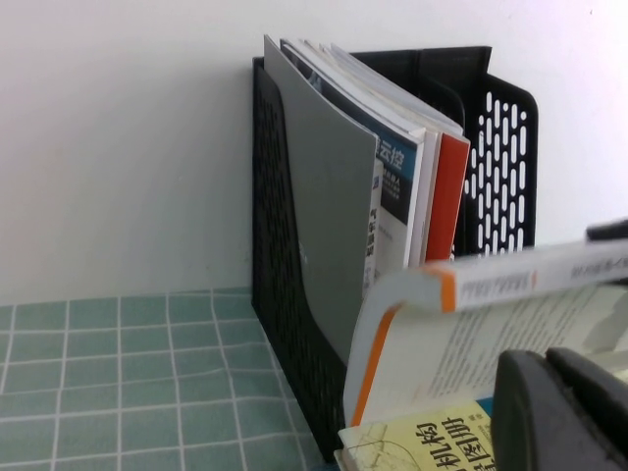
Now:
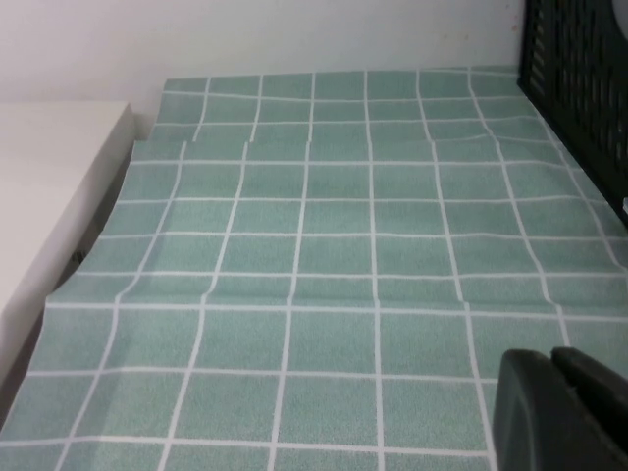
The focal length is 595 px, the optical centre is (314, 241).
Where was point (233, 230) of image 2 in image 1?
out of view
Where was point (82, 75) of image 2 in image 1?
out of view
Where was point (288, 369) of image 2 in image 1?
out of view
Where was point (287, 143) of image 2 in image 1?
[38, 390]
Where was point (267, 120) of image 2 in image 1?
[19, 359]
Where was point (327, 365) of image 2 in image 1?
out of view
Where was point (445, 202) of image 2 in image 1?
[185, 448]
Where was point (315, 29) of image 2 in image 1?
[69, 266]
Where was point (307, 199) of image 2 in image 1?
[57, 459]
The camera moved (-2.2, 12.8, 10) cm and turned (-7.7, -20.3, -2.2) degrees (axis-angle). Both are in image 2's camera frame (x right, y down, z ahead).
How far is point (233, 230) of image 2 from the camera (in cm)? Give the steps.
In image 1: out of view, so can't triangulate
Depth ≈ 40.5 cm
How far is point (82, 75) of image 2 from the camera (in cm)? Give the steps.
In image 1: out of view, so can't triangulate
Depth ≈ 57.2 cm
